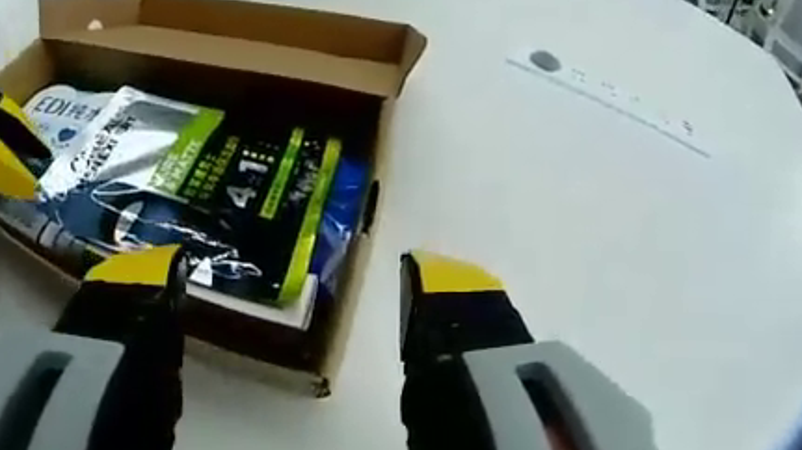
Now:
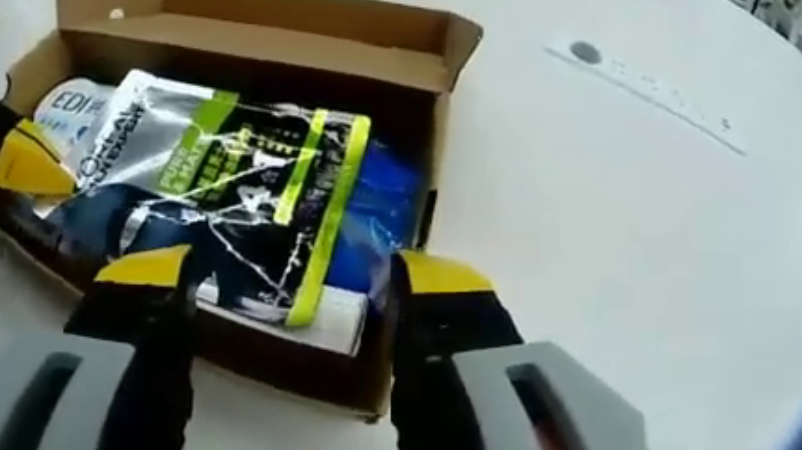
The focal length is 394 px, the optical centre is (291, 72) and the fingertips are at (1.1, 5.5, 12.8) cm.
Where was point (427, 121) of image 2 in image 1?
[373, 124]
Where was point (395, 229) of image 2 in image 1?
[343, 219]
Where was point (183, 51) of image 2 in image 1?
[157, 60]
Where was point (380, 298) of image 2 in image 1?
[331, 281]
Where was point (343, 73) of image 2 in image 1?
[303, 80]
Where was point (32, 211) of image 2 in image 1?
[18, 205]
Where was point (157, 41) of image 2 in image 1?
[133, 51]
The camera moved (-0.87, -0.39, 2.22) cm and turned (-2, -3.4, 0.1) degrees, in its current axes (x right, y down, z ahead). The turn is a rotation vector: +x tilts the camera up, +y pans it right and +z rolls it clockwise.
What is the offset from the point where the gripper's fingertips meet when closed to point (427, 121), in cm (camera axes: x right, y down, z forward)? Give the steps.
In image 1: (373, 124)
Lens distortion: too large to triangulate
Depth by eye ≈ 19.8 cm
Right of the camera ≈ 7.1 cm
Down from the camera ≈ 2.6 cm
Offset = (right, down, depth) - fingertips = (7.1, 2.6, 19.8) - (1.1, 5.5, 12.8) = (6.0, -2.9, 7.0) cm
Would the fingertips close on that exact spot? no
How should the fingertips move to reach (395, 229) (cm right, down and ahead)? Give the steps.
In image 1: (343, 219)
Lens distortion: too large to triangulate
Depth by eye ≈ 16.9 cm
Right of the camera ≈ 4.8 cm
Down from the camera ≈ 7.4 cm
Offset = (right, down, depth) - fingertips = (4.8, 7.4, 16.9) - (1.1, 5.5, 12.8) = (3.7, 1.9, 4.1) cm
Would the fingertips close on that exact spot? no
